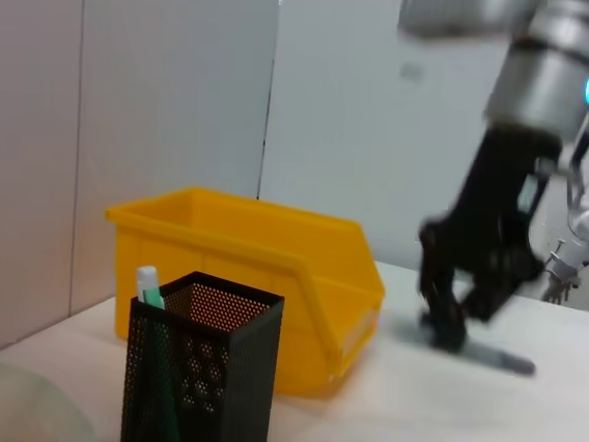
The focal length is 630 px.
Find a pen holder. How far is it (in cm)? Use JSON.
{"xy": [202, 353], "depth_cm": 36.2}
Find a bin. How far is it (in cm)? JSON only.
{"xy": [338, 288], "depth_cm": 59.1}
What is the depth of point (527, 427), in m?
0.503
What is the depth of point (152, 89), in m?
0.654
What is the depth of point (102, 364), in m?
0.521
